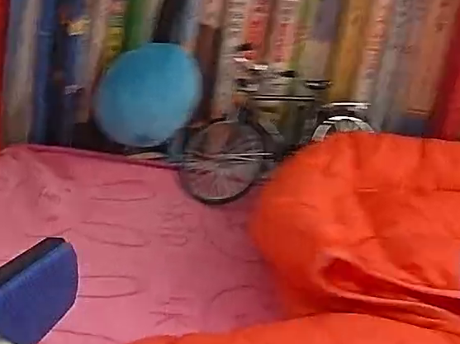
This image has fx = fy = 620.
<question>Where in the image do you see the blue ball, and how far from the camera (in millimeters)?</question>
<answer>(148, 91), 406 mm</answer>
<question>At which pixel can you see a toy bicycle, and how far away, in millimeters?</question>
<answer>(251, 141), 431 mm</answer>
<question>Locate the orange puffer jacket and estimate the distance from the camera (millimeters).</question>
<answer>(400, 223), 372 mm</answer>
